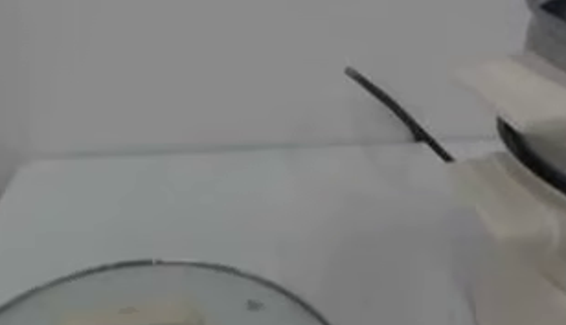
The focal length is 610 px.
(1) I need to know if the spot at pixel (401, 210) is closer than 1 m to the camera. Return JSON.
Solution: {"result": true}
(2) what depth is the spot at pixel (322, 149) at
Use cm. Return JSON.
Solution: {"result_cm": 68.7}
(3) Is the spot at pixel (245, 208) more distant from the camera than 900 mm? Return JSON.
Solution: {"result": false}
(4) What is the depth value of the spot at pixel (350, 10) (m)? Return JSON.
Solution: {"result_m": 0.637}
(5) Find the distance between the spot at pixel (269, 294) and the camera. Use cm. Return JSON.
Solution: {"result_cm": 45.3}
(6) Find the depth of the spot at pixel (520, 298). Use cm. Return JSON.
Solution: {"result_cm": 37.3}
